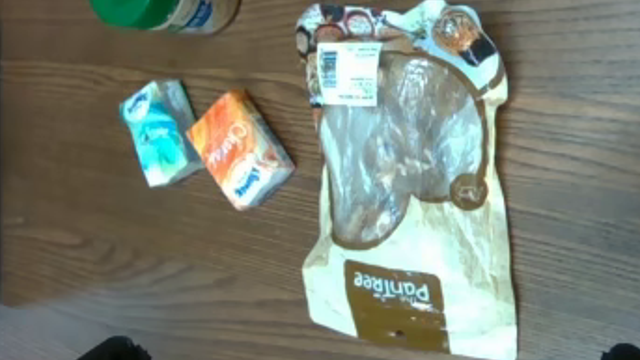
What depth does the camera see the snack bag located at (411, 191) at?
36.8 cm
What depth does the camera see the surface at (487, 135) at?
34.6 cm
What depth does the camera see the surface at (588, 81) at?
32.6 cm
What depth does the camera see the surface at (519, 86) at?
34.9 cm
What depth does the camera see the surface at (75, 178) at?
59.6 cm
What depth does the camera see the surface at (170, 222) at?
53.2 cm
